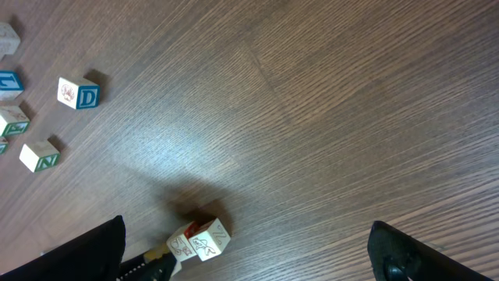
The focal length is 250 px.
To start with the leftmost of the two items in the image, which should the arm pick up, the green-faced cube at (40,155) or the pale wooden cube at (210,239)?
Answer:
The green-faced cube
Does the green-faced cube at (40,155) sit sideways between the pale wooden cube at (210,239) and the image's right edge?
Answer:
No
